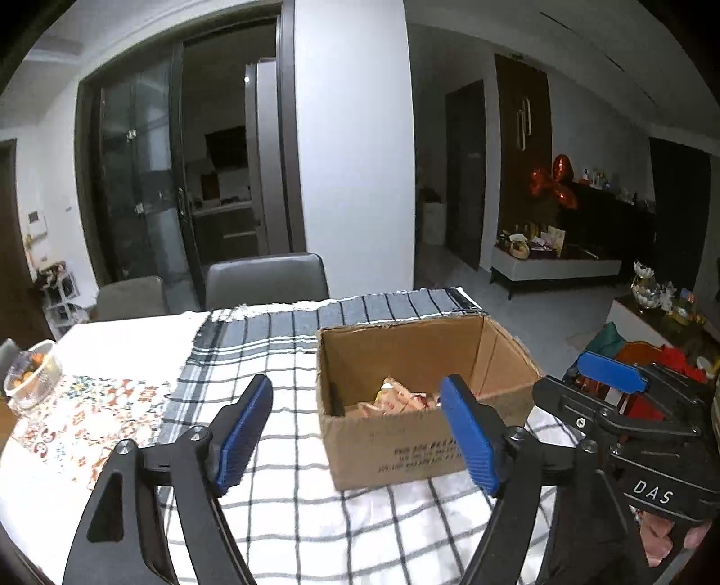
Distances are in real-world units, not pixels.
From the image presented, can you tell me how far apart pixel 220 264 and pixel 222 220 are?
9.067 ft

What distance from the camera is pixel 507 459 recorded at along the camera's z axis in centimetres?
6.8

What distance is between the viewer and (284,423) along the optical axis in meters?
0.384

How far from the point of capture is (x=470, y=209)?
2758 millimetres

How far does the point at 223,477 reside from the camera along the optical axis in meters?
0.063

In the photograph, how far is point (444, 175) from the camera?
3.271 metres

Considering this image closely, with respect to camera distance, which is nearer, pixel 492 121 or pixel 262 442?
pixel 262 442

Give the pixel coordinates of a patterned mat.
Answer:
[90,414]

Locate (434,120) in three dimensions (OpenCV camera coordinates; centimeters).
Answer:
(101.9, -244.5, 295.5)

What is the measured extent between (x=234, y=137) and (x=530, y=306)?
3.774 m

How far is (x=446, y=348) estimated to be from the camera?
1.214ft

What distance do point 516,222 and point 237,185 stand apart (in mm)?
3301

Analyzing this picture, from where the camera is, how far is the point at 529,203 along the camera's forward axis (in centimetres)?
212.5

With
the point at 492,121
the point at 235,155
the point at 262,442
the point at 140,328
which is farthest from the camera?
the point at 235,155

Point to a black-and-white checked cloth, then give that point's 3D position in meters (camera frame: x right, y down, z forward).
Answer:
(279, 360), at (-0.151, 0.107, 0.521)

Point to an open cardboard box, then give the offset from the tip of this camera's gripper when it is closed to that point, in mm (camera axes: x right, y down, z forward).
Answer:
(396, 446), offset (38, 99, 108)

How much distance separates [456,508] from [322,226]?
135.1 centimetres

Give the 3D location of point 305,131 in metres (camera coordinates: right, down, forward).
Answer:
(-0.252, -0.857, 1.145)

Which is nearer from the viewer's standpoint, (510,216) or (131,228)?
(131,228)

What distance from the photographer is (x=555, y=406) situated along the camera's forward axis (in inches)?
4.25
